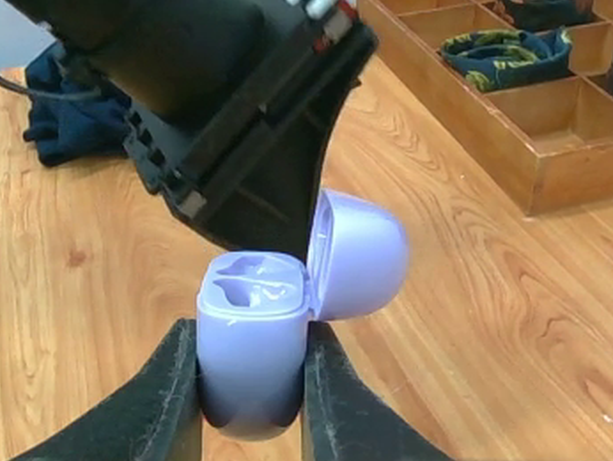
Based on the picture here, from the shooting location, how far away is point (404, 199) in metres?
0.495

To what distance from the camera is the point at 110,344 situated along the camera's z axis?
1.282 ft

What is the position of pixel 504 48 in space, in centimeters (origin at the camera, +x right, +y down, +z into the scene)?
(16.1, -14.8, 57.0)

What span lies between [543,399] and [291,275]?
0.264 metres

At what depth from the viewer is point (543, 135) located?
1.792 feet

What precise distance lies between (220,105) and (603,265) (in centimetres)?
29.3

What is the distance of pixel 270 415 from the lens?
0.382 ft

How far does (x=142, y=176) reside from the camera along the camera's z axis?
10.40 inches

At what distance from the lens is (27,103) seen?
2.092 feet

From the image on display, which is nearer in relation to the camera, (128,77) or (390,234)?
(390,234)

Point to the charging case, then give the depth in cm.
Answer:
(252,314), 11.6 cm

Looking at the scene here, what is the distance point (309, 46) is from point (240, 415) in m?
0.158

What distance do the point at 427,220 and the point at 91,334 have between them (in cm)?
23.1

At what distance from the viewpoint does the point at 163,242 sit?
0.465 metres

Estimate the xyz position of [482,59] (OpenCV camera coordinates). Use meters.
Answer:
(0.145, -0.141, 0.576)

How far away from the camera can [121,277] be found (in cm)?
43.8

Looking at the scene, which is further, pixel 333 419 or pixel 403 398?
pixel 403 398

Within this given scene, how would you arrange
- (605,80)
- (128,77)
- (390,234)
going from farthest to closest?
1. (605,80)
2. (128,77)
3. (390,234)
